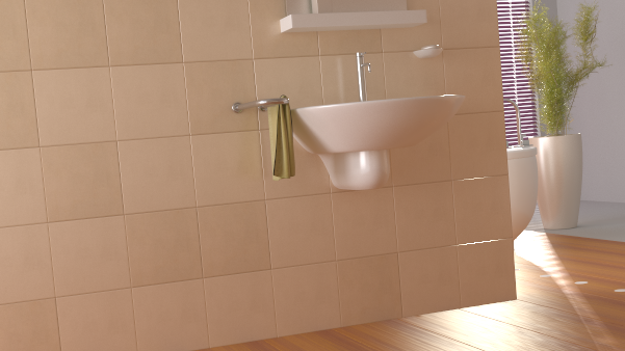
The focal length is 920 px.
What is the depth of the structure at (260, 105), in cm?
332.3
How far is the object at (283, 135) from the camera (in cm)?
334.7
